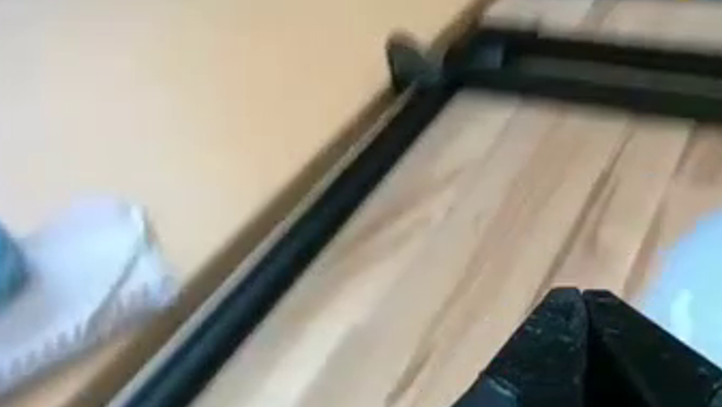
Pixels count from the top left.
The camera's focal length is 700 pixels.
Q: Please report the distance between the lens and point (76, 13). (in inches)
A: 35.5 in, roughly.
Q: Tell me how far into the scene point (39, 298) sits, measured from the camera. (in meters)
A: Roughly 0.476 m from the viewpoint.
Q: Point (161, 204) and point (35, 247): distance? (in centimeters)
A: About 8.4 cm.
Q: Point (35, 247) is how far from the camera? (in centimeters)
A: Somewhere near 52.1 cm.
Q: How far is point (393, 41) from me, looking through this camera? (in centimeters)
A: Close to 55.1 cm.
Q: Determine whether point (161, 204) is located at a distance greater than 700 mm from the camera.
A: No
